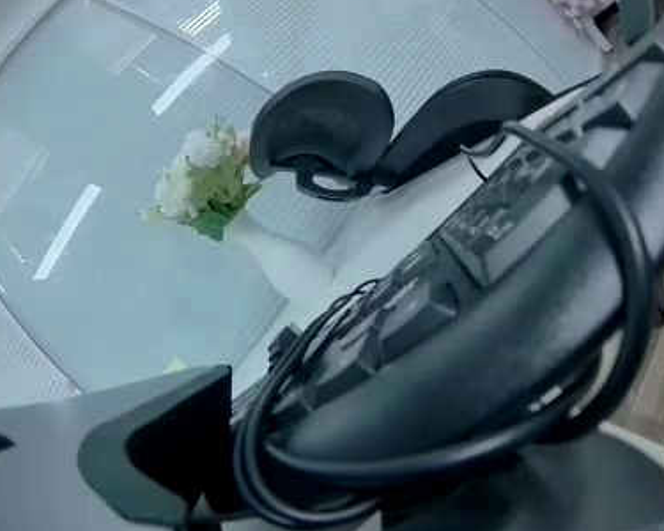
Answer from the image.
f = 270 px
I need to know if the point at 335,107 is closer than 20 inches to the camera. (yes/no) yes
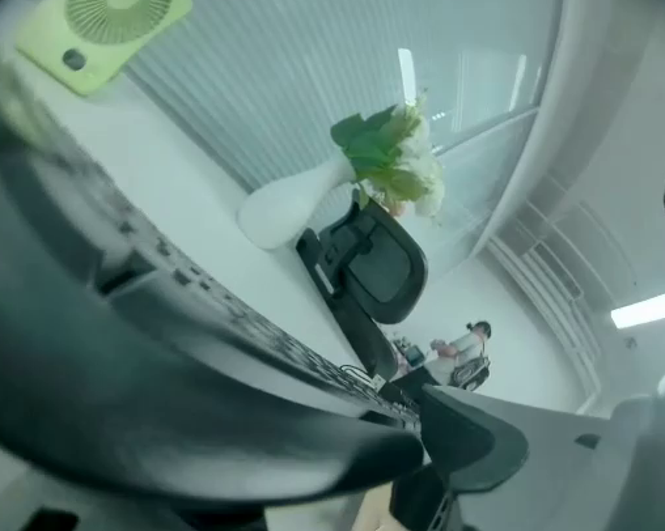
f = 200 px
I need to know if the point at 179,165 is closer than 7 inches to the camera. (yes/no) no
